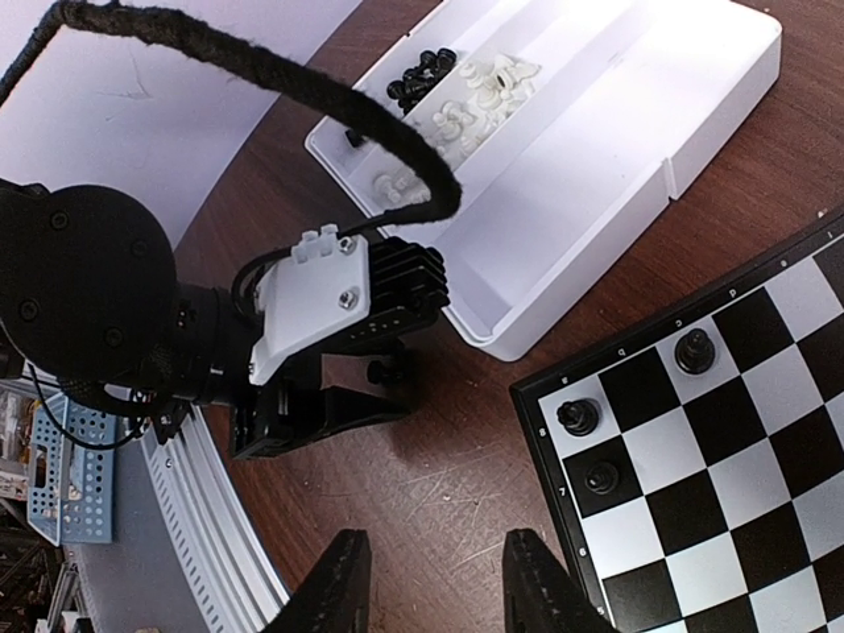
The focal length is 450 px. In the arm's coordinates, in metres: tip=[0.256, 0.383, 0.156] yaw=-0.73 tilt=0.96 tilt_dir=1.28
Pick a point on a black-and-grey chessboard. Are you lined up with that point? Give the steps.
Black-and-grey chessboard: at (716, 533)
Where the gripper would land if lowered straight down: (575, 517)
Error right in the picture ≈ 0.066 m
Error up in the picture ≈ -0.016 m
Picture right, in the arm's axes = (cos(yaw), sin(yaw)) = (cos(-0.73), sin(-0.73)) = (0.745, -0.667)
Picture up, in the arm's axes = (-sin(yaw), cos(yaw)) = (0.667, 0.745)
Move = error right × picture right + error up × picture up = 0.066 × (0.745, -0.667) + (-0.016) × (0.667, 0.745) = (0.038, -0.056) m
Target = tip + move = (0.256, 0.383) + (0.038, -0.056) = (0.294, 0.327) m
Length of the move = √(0.038² + (-0.056)²) = 0.068 m
Lined up (within 0.02 m)? 0.068 ≥ 0.02, so no
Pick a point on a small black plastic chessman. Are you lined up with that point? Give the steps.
Small black plastic chessman: at (695, 348)
Where the gripper would land if lowered straight down: (575, 517)
Error right in the picture ≈ 0.067 m
Error up in the picture ≈ 0.066 m
Picture right, in the arm's axes = (cos(yaw), sin(yaw)) = (cos(-0.73), sin(-0.73)) = (0.745, -0.667)
Picture up, in the arm's axes = (-sin(yaw), cos(yaw)) = (0.667, 0.745)
Move = error right × picture right + error up × picture up = 0.067 × (0.745, -0.667) + 0.066 × (0.667, 0.745) = (0.094, 0.004) m
Target = tip + move = (0.256, 0.383) + (0.094, 0.004) = (0.350, 0.387) m
Length of the move = √(0.094² + 0.004²) = 0.094 m
Lined up (within 0.02 m)? 0.094 ≥ 0.02, so no
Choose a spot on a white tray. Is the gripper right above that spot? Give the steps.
White tray: at (646, 85)
Where the gripper would land if lowered straight down: (575, 517)
Error right in the picture ≈ 0.093 m
Error up in the picture ≈ 0.251 m
Picture right, in the arm's axes = (cos(yaw), sin(yaw)) = (cos(-0.73), sin(-0.73)) = (0.745, -0.667)
Picture up, in the arm's axes = (-sin(yaw), cos(yaw)) = (0.667, 0.745)
Move = error right × picture right + error up × picture up = 0.093 × (0.745, -0.667) + 0.251 × (0.667, 0.745) = (0.237, 0.125) m
Target = tip + move = (0.256, 0.383) + (0.237, 0.125) = (0.493, 0.508) m
Length of the move = √(0.237² + 0.125²) = 0.268 m
Lined up (within 0.02 m)? 0.268 ≥ 0.02, so no
